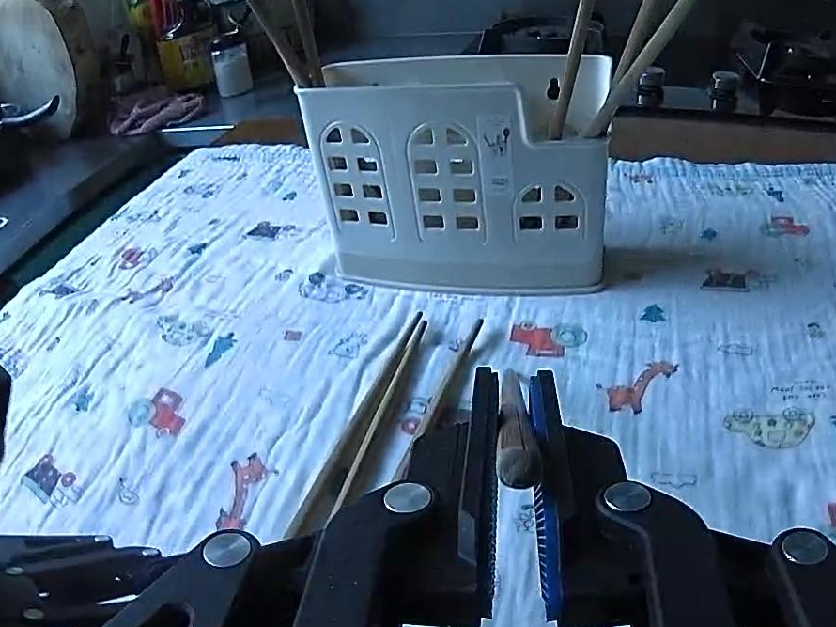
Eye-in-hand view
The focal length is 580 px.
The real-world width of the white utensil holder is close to 186 mm.
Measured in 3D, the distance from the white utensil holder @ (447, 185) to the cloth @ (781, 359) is 230 mm.
